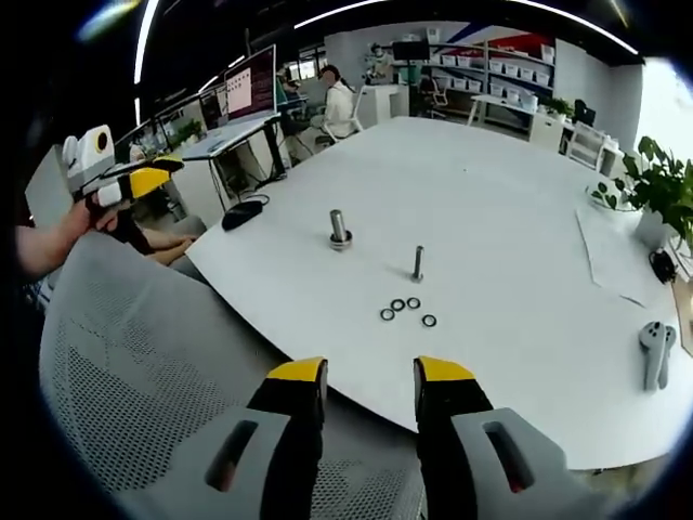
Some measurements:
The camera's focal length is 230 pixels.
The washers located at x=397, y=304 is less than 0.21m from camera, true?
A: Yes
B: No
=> B
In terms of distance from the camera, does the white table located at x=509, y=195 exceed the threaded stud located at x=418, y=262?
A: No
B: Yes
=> B
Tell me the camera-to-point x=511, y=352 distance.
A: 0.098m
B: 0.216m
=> B
